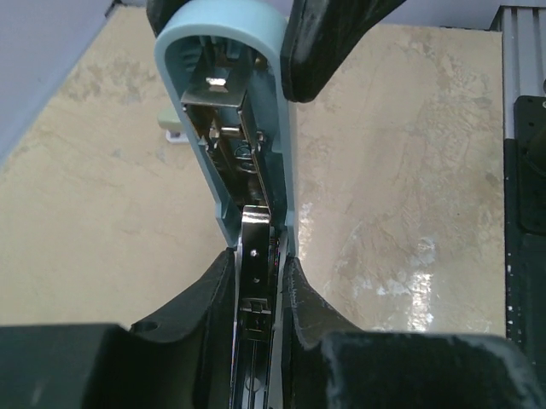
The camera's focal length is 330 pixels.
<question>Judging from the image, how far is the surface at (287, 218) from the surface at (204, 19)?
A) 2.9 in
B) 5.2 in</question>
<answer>A</answer>
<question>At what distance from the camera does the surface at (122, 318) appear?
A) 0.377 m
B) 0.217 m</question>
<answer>A</answer>
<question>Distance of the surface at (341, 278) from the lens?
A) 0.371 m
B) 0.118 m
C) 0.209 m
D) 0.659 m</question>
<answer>A</answer>
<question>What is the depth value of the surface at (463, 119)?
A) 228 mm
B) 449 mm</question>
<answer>B</answer>
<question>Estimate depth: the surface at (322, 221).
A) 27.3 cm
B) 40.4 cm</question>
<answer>B</answer>
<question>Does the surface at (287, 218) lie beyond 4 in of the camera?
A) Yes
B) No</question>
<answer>A</answer>
